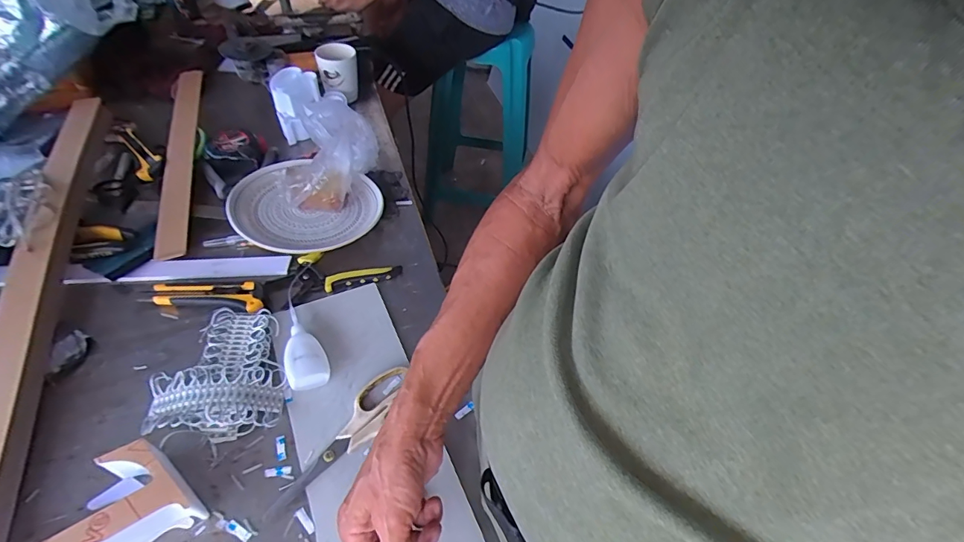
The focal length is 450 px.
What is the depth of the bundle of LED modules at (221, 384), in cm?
49.9
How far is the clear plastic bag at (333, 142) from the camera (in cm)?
69.3
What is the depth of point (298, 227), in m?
0.644
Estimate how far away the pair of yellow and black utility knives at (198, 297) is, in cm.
56.9
